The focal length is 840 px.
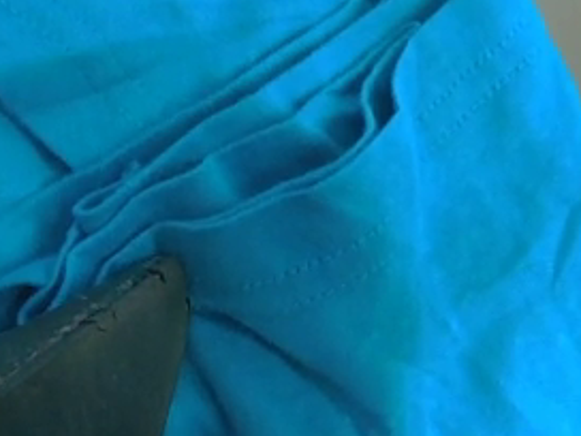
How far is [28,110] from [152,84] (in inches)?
0.89

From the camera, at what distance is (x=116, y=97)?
161 millimetres

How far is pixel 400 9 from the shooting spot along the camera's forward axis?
0.602 feet

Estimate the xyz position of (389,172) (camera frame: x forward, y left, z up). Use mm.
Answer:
(164, -20, 9)

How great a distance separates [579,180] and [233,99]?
0.275 feet

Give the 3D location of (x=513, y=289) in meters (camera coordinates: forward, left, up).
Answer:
(0.185, -0.050, -0.016)

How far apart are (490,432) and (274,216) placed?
0.225 ft

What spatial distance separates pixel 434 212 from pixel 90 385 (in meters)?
0.089

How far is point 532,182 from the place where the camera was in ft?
0.616

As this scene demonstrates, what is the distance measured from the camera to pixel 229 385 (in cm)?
15.9

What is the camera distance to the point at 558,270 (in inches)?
7.44

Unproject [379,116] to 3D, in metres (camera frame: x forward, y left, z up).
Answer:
(0.170, -0.018, 0.021)

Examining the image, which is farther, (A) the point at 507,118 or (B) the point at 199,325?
(A) the point at 507,118

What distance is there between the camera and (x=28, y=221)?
0.151 meters

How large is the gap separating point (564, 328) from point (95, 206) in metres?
0.108

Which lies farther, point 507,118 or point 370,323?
point 507,118

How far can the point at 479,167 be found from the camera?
0.184 m

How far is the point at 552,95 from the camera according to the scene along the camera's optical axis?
0.187m

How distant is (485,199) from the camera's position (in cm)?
18.4

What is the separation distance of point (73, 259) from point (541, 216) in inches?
4.02

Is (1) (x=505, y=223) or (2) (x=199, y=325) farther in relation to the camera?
(1) (x=505, y=223)
